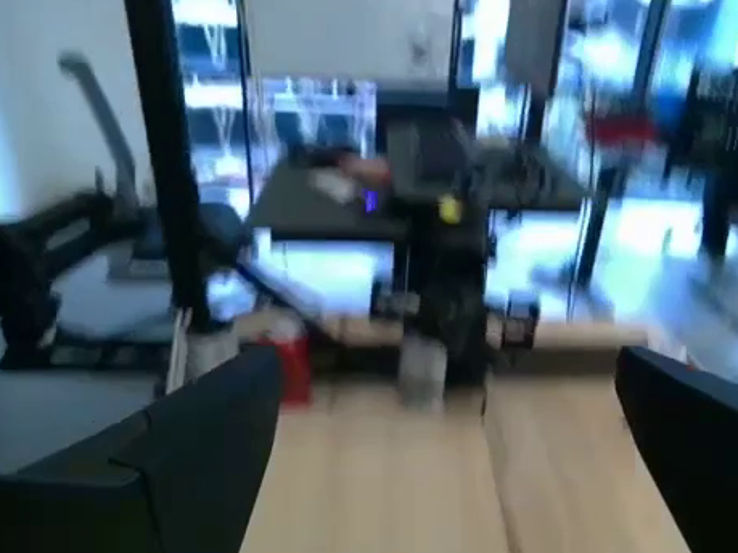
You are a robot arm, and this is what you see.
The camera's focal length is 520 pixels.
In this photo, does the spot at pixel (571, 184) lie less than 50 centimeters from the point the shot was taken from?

no

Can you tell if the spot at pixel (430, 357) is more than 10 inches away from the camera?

yes

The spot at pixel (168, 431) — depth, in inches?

2.8 inches

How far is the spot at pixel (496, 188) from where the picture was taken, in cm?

113.8 centimeters

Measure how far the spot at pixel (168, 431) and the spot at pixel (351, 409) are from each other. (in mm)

671 millimeters

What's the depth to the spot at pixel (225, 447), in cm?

8.1 centimeters

